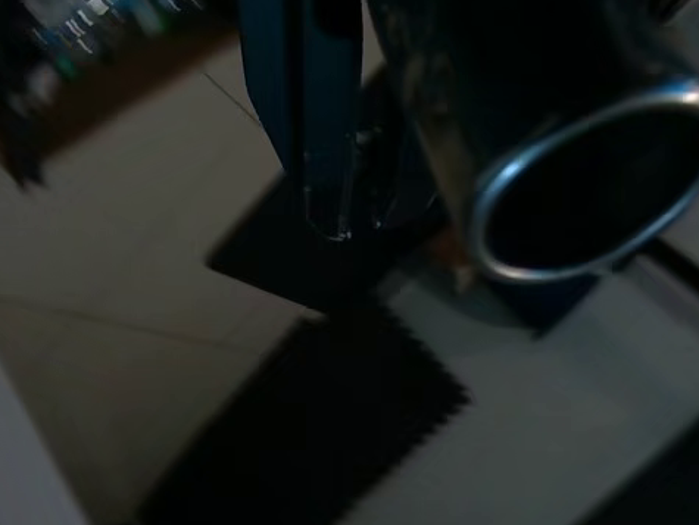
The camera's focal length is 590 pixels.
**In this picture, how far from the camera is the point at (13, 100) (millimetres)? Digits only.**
613

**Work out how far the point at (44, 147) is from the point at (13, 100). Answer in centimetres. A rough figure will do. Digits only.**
7

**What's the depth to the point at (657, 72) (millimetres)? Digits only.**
87

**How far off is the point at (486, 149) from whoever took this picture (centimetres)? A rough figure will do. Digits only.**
9

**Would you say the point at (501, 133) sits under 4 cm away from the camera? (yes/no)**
No

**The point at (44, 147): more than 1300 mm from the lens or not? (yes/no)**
No

